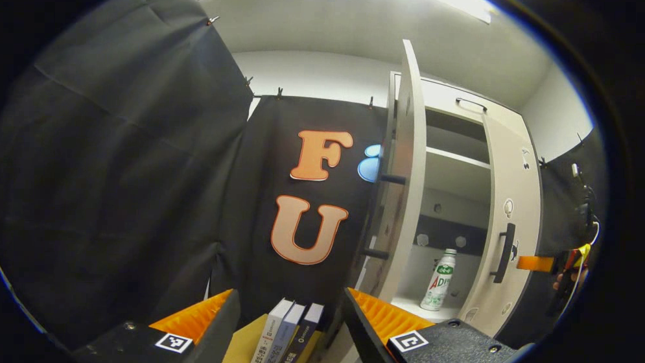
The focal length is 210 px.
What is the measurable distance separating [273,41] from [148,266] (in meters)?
2.252

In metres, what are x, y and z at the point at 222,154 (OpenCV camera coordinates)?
(-0.407, -0.133, 0.780)

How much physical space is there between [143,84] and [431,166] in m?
0.838

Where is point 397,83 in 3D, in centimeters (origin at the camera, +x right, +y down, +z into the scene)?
(23.3, -33.2, 53.3)

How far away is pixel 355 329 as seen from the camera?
0.095 meters

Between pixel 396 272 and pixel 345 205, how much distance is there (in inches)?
27.27

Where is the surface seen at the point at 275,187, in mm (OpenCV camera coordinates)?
(-205, 30, 898)

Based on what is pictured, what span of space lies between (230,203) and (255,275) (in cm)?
38.3

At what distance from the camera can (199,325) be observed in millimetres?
71

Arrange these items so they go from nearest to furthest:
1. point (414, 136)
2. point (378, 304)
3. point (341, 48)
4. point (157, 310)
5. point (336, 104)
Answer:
1. point (378, 304)
2. point (414, 136)
3. point (157, 310)
4. point (336, 104)
5. point (341, 48)

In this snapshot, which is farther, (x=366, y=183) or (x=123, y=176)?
(x=366, y=183)

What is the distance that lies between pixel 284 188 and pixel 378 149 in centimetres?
47.1

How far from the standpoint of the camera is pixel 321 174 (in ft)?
2.979

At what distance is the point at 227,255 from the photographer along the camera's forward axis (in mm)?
748

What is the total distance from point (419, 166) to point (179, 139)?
64.8 cm

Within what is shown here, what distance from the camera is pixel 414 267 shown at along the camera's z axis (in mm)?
614

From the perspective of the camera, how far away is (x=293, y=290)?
775 millimetres

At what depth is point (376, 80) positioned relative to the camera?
1.394 metres

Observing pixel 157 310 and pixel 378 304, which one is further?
pixel 157 310

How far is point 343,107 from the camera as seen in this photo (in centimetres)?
104.0

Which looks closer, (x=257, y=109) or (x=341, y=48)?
(x=257, y=109)

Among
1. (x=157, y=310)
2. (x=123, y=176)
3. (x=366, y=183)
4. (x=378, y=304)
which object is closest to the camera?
(x=378, y=304)

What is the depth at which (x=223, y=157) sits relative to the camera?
2.599 feet
